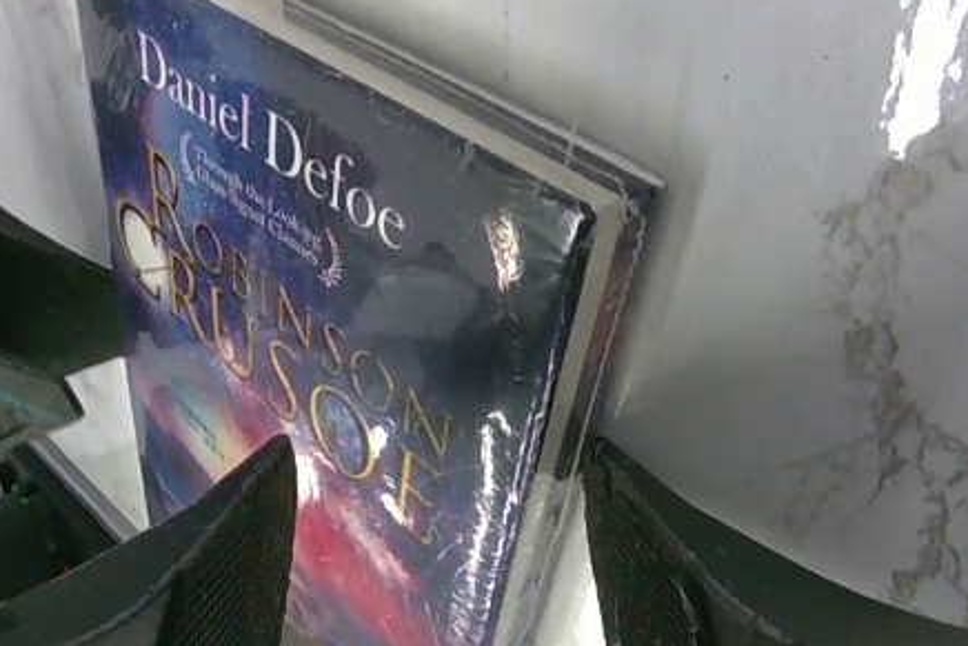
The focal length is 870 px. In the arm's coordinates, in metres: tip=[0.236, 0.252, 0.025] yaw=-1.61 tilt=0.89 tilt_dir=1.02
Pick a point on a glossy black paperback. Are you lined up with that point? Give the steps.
Glossy black paperback: at (374, 265)
Going straight down, the gripper lands at: (446, 450)
Gap right in the image ≈ -0.016 m
Gap up in the image ≈ 0.029 m
Image right, in the arm's axes = (cos(yaw), sin(yaw)) = (cos(-1.61), sin(-1.61)) = (-0.039, -0.999)
Image up, in the arm's axes = (-sin(yaw), cos(yaw)) = (0.999, -0.039)
Move = gap right × image right + gap up × image up = -0.016 × (-0.039, -0.999) + 0.029 × (0.999, -0.039) = (0.030, 0.015) m
Target = tip + move = (0.236, 0.252) + (0.030, 0.015) = (0.266, 0.267) m
Length of the move = √(0.030² + 0.015²) = 0.034 m
Lined up (within 0.02 m)? 0.034 ≥ 0.02, so no
